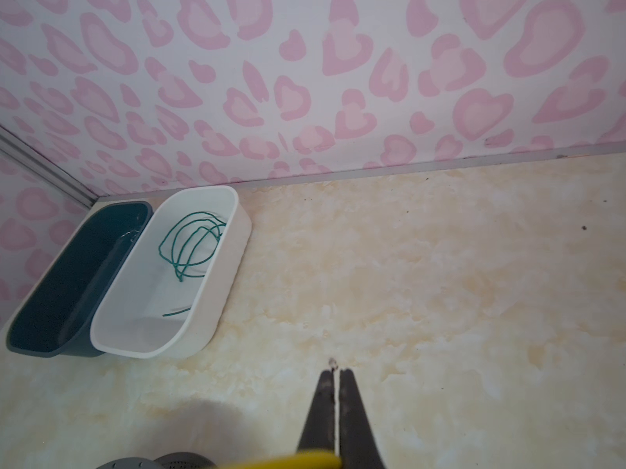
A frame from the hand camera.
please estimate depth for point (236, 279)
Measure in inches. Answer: approximately 16.2 inches
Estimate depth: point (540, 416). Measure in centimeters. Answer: approximately 21.4 centimeters
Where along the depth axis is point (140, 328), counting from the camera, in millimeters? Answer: approximately 408 millimeters
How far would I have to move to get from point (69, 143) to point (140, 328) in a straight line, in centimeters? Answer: approximately 43.9 centimeters
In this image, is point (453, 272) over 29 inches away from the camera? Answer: no
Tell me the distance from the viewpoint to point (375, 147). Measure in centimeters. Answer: approximately 43.0 centimeters
